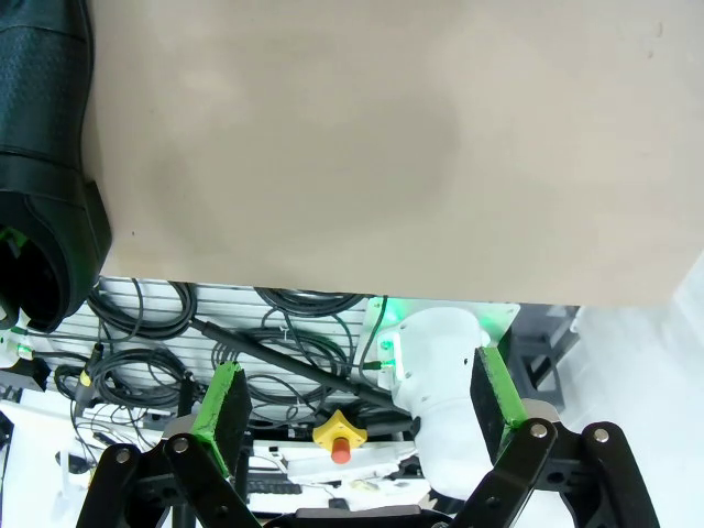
Is the spot at 293,219 less than 200 millimeters out from the lens? No.
I'm checking: the spot at 253,67 further than 140 millimeters from the camera? Yes.
From this vantage point, how far off is the spot at 407,81? 225 millimeters.
If I drew a straight line from the spot at 253,67 to the spot at 471,477, how long would it be? 447 millimeters.
What's the range from the camera to the spot at 174,388? 699 millimeters.
Along the viewing direction, how far away is the spot at 471,477? 400 millimeters.
